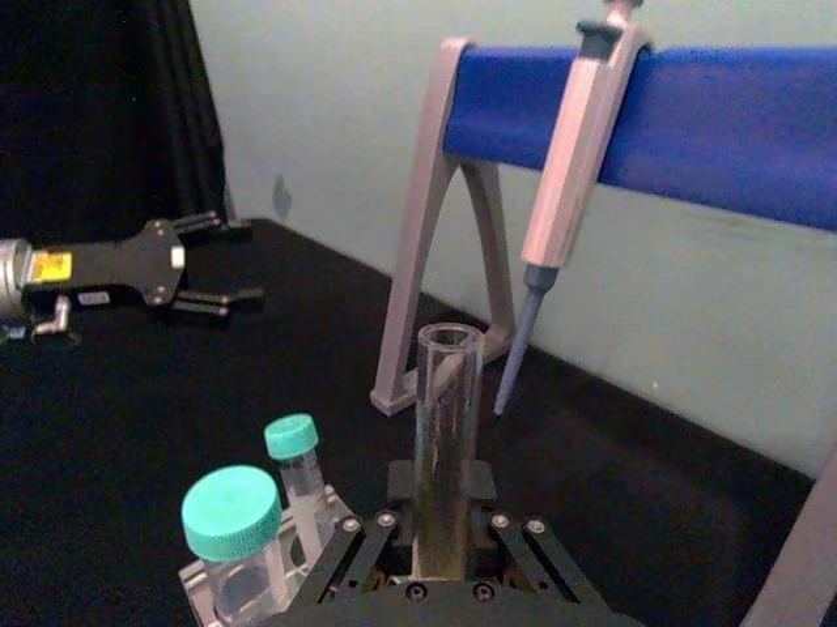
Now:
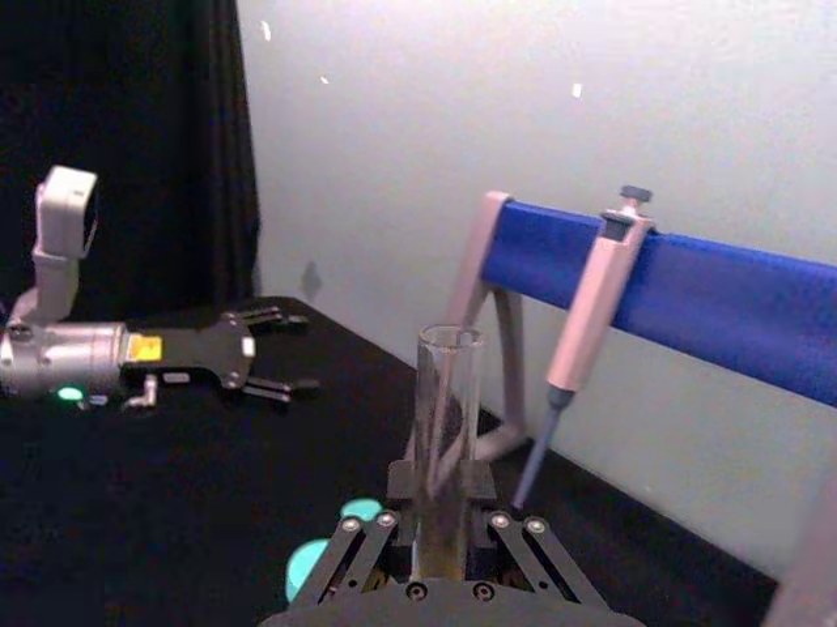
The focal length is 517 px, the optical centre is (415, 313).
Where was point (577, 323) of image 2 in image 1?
[554, 179]
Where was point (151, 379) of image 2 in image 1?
[61, 301]
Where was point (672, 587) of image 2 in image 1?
[683, 489]
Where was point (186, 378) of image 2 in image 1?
[106, 298]
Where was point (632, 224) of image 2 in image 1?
[618, 35]
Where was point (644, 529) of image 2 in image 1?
[650, 429]
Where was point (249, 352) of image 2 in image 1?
[178, 263]
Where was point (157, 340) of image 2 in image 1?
[66, 256]
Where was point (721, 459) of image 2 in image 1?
[738, 343]
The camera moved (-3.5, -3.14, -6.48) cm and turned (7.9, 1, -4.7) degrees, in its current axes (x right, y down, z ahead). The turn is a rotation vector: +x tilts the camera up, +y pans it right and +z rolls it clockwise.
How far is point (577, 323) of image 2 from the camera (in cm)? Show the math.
In image 1: (554, 179)
Lens distortion: small
Corrected for the turn = (554, 179) rotated by (-7.9, -1, 4.7) degrees = (548, 264)
Parallax in y = 264 - 323 = -59 px
Pixels from centre = 264 - 313 = -49 px
Depth = (focal length × move down - pixels from centre × move ahead) / parallax = (517 × (-3.14) - (-49) × (-6.48)) / (-59) = (-1623.38 - 317.52) / (-59) = -1940.9 / (-59) = 32.9 cm
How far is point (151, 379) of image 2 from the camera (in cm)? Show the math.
In image 1: (61, 301)
Lens distortion: small
Corrected for the turn = (61, 301) rotated by (-7.9, -1, 4.7) degrees = (46, 343)
Parallax in x = 46 - 151 = -105 px
Pixels from centre = 46 - 415 = -369 px
Depth = (focal length × move right - pixels from centre × move ahead) / parallax = (517 × (-3.5) - (-369) × (-6.48)) / (-105) = (-1809.5 - 2391.12) / (-105) = -4200.62 / (-105) = 40.0 cm
